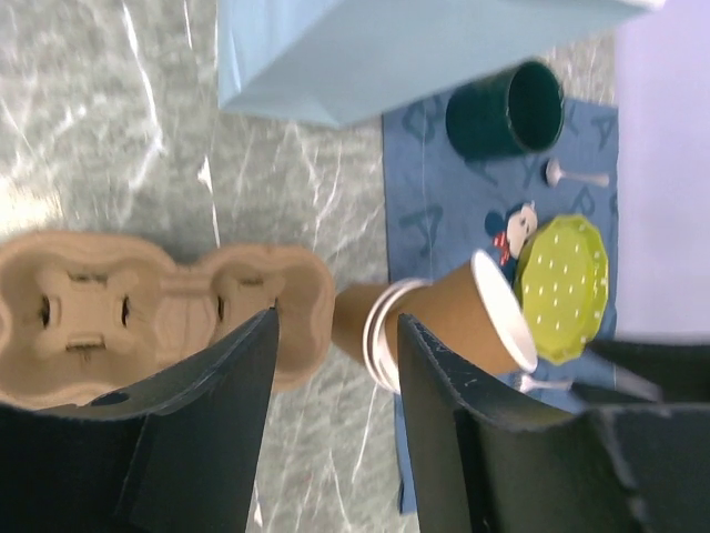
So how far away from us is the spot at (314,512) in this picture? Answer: About 0.420 metres.
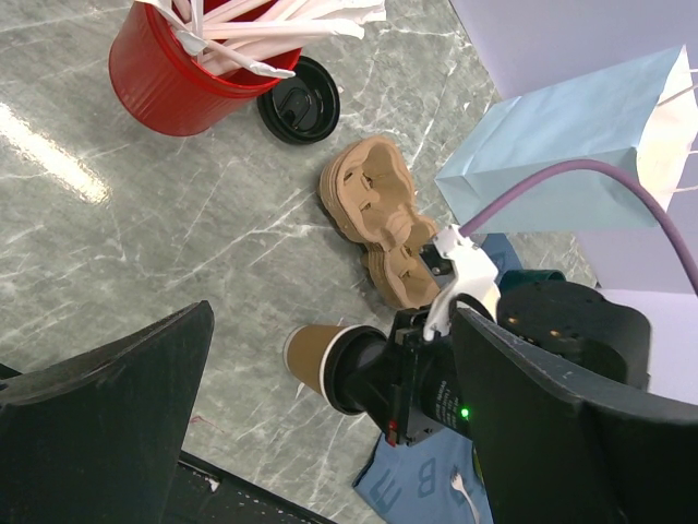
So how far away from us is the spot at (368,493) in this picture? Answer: About 0.561 metres.
